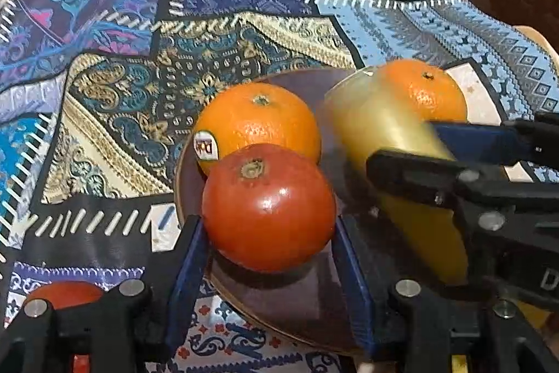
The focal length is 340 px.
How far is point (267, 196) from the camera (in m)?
0.103
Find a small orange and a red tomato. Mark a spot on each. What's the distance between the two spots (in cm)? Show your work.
Small orange: at (249, 114), depth ≈ 15.4 cm
Red tomato: at (267, 201), depth ≈ 10.3 cm
Gap in the image plane ≈ 3.2 cm
Depth gap = 15.4 − 10.3 = 5.1 cm
Total distance = √(gap in the image plane² + depth gap²) = √(3.2² + 5.1²) = 6.0 cm
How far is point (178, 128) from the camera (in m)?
0.211
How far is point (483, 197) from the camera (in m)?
0.082
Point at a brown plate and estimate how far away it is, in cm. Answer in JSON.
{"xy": [300, 305], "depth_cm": 13.0}
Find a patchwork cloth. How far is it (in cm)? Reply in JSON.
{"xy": [20, 146], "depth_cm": 18.3}
